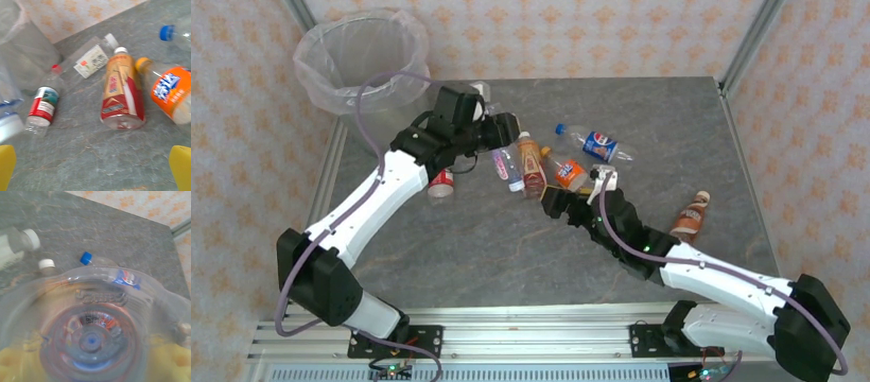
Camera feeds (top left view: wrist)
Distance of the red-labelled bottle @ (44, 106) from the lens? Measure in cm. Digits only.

39.4

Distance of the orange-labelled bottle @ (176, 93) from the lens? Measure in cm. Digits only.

20.2

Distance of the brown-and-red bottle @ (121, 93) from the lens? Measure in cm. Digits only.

25.8

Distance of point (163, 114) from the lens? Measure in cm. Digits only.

26.8

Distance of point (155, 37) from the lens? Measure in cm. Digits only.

37.7

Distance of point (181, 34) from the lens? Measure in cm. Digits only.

28.9

